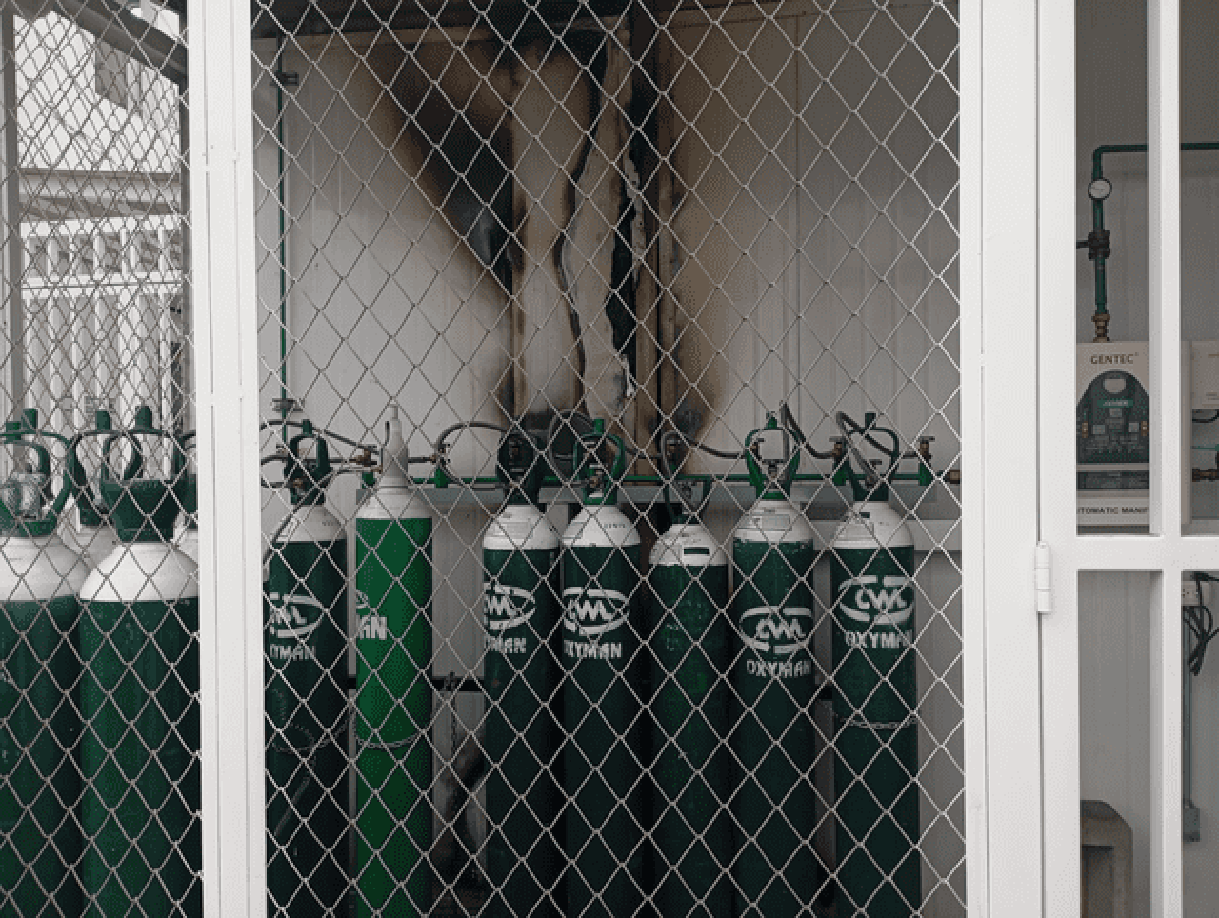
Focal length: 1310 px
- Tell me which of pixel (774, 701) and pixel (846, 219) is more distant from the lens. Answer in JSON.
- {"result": "pixel (846, 219)"}
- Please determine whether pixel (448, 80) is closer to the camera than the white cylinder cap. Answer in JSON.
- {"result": false}
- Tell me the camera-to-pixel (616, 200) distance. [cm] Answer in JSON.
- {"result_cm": 429}
